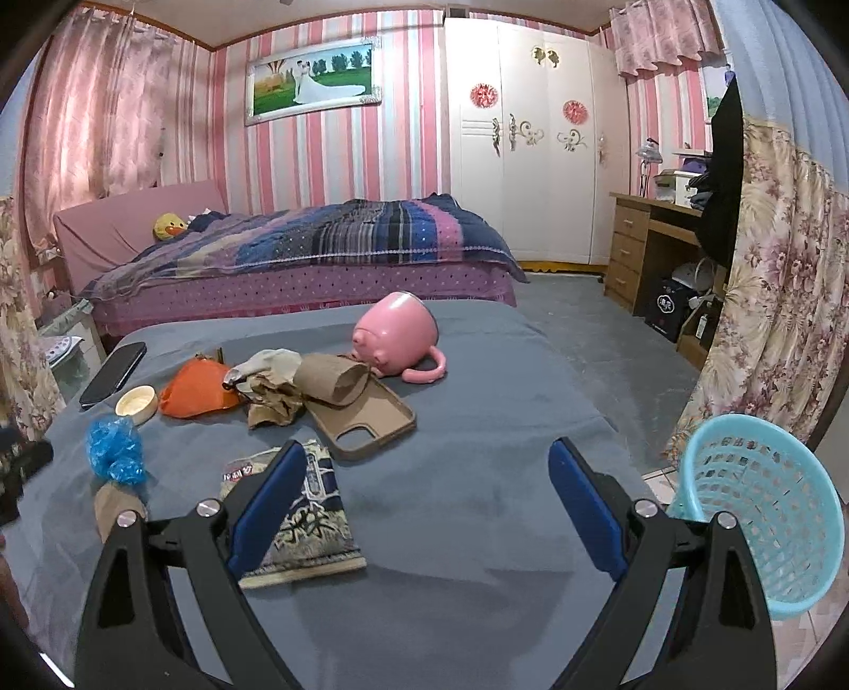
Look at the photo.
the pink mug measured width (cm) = 9.1
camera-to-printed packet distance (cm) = 16.2
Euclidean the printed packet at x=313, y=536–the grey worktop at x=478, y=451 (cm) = 13.8
